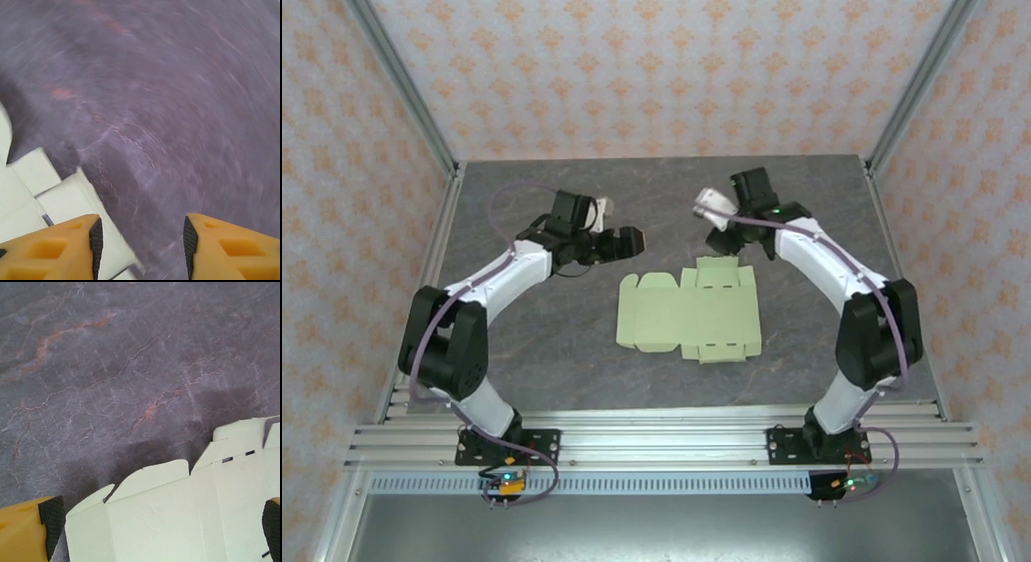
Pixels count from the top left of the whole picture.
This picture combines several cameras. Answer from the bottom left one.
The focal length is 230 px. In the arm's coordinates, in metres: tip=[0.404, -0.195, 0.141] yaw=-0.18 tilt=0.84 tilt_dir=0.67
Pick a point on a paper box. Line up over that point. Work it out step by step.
Paper box: at (199, 509)
Spot straight below the gripper: (78, 481)
Offset right in the image ~ 0.140 m
Offset up in the image ~ -0.043 m
Image right, in the arm's axes = (cos(yaw), sin(yaw)) = (cos(-0.18), sin(-0.18)) = (0.984, -0.179)
Image up, in the arm's axes = (-sin(yaw), cos(yaw)) = (0.179, 0.984)
Move = offset right * image right + offset up * image up = 0.140 * (0.984, -0.179) + (-0.043) * (0.179, 0.984) = (0.130, -0.067) m
New position = tip + move = (0.404, -0.195) + (0.130, -0.067) = (0.534, -0.262) m
Length of the move = sqrt(0.130**2 + (-0.067)**2) = 0.146 m
Lined up to begin with (within 0.02 m)? 0.146 >= 0.02, so no
